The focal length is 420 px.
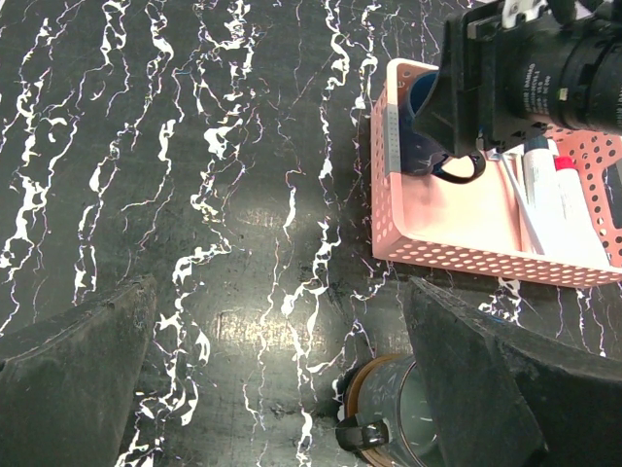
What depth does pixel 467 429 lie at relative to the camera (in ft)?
0.335

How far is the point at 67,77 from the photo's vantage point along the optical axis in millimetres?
433

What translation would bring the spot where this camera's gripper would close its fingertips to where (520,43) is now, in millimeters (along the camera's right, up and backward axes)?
(145, 140, -125)

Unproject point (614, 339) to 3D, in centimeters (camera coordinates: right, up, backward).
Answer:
(34.6, -12.1, -49.6)

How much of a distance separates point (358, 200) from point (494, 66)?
21.9cm

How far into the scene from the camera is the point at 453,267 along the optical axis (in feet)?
1.482

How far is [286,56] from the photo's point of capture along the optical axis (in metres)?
0.523

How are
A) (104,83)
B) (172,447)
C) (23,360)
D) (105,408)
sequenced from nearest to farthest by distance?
(23,360) < (105,408) < (172,447) < (104,83)

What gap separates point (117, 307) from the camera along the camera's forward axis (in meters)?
0.112

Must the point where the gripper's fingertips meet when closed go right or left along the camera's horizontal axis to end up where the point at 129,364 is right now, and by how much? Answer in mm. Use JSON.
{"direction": "left", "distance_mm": 43}

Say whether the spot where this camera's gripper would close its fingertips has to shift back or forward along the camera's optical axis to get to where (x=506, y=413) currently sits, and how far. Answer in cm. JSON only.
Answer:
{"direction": "back", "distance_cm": 6.4}

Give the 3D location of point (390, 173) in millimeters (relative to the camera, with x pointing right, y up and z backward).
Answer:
(73, 55, -394)

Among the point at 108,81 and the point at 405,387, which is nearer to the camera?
the point at 405,387

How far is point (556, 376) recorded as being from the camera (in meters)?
0.071

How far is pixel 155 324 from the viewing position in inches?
14.48

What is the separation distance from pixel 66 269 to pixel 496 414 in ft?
1.239

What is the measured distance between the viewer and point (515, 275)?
470 mm

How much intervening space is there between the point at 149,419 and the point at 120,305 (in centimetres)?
27.5

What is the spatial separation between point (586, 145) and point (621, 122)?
0.359 m

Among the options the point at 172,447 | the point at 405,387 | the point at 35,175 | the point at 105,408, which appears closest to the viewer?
the point at 105,408

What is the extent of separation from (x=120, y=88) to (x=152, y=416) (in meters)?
0.338

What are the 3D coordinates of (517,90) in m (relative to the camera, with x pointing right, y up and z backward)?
(0.134, 0.092, -0.280)

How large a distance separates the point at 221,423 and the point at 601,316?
1.457 feet

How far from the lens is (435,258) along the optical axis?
0.426 meters

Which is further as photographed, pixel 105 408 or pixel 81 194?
pixel 81 194

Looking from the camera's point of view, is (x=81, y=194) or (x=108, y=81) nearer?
(x=81, y=194)

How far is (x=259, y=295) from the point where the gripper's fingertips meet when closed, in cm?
26.1
